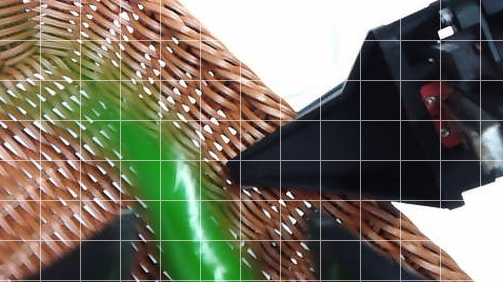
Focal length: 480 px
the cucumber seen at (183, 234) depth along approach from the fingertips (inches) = 3.4
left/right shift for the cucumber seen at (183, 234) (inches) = 0.7 to the left
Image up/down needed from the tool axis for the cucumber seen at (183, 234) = down
